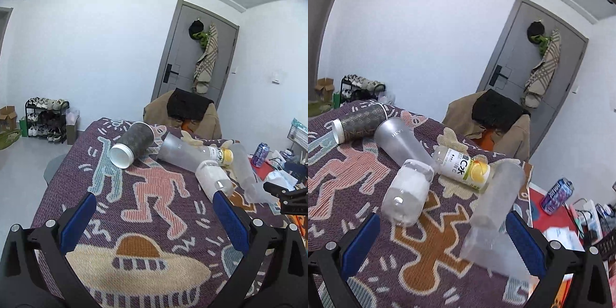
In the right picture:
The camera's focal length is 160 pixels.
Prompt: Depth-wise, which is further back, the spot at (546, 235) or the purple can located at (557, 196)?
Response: purple can located at (557, 196)

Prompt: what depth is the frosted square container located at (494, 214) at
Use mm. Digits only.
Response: 263

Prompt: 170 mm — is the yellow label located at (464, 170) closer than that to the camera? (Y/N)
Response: N

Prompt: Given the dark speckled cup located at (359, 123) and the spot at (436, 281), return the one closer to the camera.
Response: spot at (436, 281)

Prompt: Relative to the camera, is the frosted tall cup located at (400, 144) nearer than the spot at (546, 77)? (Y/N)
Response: Y

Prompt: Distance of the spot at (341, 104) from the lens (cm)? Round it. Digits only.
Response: 163

